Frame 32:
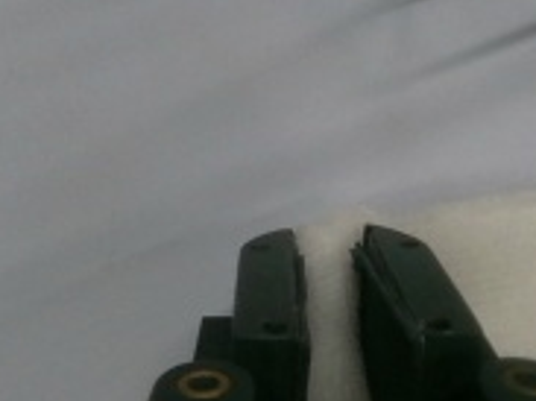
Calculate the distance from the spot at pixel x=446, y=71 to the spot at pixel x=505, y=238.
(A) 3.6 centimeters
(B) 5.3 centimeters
(B)
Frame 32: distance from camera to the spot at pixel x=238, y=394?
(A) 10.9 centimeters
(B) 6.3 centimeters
(B)
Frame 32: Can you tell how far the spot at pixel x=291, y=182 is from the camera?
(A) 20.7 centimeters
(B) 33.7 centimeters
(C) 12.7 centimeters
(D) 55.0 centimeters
(C)
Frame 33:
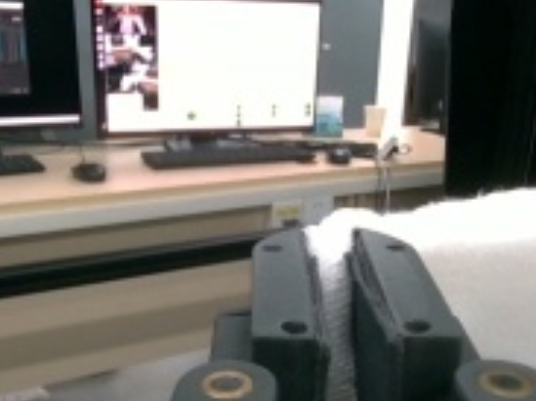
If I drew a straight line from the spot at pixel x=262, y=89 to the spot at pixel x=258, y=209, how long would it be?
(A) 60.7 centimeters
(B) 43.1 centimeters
(B)
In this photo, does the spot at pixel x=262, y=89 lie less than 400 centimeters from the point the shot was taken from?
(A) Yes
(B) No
(A)
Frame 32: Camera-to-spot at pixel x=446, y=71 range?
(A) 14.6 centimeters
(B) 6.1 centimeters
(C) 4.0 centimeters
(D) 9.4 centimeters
(A)
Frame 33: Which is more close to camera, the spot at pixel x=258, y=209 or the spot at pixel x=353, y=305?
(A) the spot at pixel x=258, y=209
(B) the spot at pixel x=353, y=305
(B)
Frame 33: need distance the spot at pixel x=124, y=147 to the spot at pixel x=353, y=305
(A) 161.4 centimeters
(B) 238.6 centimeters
(A)
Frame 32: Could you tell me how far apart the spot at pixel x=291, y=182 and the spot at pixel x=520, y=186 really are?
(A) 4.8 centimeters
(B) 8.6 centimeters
(A)
